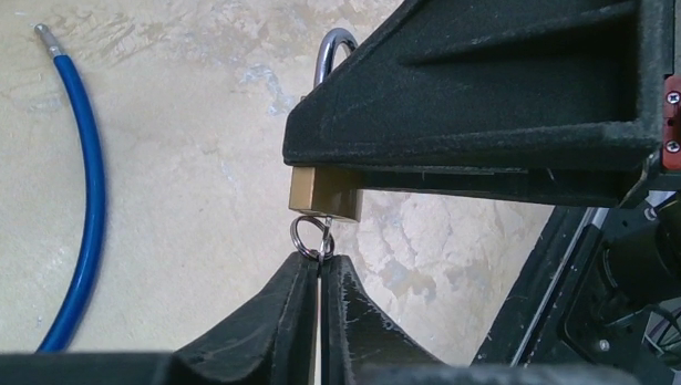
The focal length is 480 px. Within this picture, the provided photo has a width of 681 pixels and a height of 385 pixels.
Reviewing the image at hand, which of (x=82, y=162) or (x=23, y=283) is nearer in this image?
(x=23, y=283)

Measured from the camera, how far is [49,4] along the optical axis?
0.368 metres

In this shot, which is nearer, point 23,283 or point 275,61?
point 23,283

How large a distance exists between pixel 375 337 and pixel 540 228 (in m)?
0.402

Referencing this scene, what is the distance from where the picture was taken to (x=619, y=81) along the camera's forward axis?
0.084 m

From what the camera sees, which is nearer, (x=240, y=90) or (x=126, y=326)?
(x=126, y=326)

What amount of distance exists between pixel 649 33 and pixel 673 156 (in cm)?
3.0

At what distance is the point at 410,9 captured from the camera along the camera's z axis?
10.7 cm

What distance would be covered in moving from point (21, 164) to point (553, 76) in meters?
0.335

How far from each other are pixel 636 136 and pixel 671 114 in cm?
2.5

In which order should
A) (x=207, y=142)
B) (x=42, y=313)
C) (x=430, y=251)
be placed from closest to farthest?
1. (x=42, y=313)
2. (x=207, y=142)
3. (x=430, y=251)

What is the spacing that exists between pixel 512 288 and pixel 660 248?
0.119 metres

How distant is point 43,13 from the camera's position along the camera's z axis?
36.3cm

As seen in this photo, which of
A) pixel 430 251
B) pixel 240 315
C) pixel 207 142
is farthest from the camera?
pixel 430 251

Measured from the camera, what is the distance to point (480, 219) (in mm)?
421

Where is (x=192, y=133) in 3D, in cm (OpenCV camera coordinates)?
(-11.3, -4.5, 36.3)

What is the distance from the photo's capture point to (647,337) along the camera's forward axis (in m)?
0.412

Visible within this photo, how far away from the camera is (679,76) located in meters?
0.087

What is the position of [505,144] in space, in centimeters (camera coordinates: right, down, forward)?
(3.0, -0.9, 8.6)

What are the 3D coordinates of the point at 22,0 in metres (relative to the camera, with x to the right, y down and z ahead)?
(-0.244, -0.147, 0.362)

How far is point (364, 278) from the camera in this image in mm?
361

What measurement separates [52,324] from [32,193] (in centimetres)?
8.9

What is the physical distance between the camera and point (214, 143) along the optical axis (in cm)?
36.6
